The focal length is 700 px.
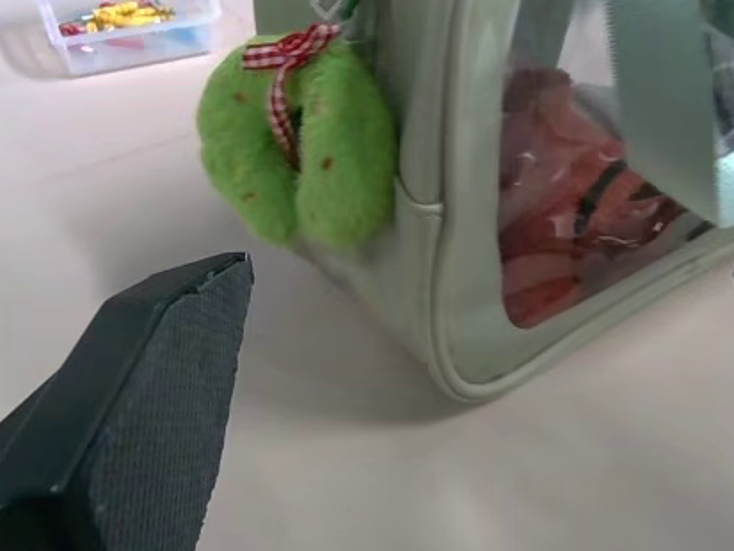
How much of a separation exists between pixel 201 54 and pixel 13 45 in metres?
0.124

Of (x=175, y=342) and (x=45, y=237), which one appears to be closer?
(x=175, y=342)

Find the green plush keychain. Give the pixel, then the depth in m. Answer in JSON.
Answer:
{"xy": [297, 141], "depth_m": 0.193}

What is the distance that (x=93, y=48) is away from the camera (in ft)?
1.397

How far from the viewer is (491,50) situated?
15.5cm

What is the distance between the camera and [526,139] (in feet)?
0.636

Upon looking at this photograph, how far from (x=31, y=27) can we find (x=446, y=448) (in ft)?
1.453

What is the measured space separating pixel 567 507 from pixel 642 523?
0.064ft

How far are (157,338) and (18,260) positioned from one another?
0.238 metres

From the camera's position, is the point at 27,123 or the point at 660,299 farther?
the point at 27,123

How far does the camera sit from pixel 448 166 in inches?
6.53

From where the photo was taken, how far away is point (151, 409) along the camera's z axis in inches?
2.83

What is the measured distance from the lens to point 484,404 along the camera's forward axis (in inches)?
8.53

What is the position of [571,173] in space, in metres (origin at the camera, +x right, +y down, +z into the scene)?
(0.062, -0.031, 0.206)

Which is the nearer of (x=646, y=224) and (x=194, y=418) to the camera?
(x=194, y=418)

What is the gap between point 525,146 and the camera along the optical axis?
7.65 inches

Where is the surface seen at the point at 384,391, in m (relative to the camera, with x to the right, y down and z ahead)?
(0.006, 0.036, 0.221)

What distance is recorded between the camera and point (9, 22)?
1.634 ft
